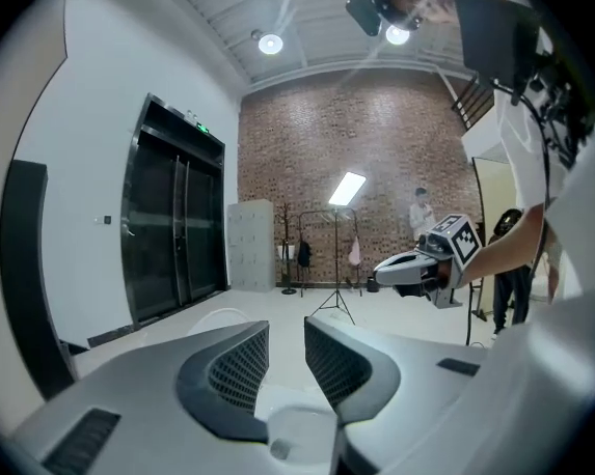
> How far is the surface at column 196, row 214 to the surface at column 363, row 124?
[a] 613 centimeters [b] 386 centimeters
[b] 386 centimeters
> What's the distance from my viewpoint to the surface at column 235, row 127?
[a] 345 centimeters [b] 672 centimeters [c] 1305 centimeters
[a] 345 centimeters
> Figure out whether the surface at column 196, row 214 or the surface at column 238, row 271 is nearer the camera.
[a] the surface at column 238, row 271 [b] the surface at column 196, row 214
[b] the surface at column 196, row 214
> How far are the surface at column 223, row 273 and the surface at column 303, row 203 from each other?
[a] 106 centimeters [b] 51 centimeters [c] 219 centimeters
[c] 219 centimeters
